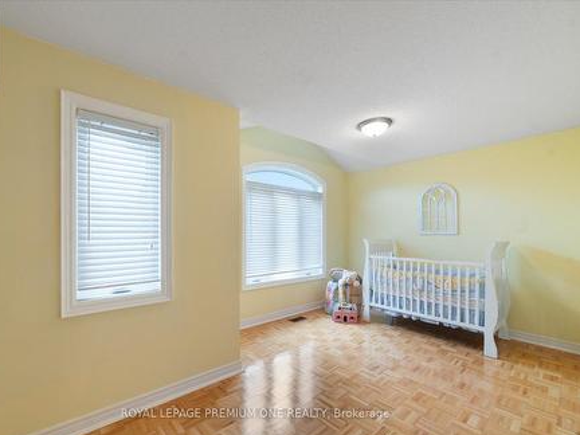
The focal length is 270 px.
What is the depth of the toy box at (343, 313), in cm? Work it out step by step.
Edges: (331, 313), (359, 313)
True size ~ 37.5 cm
Size in pixels = 359 - 331 = 28 px
Distance from the camera = focal length * true size / size in pixels = 270 * 37.5 / 28 = 361.6 cm
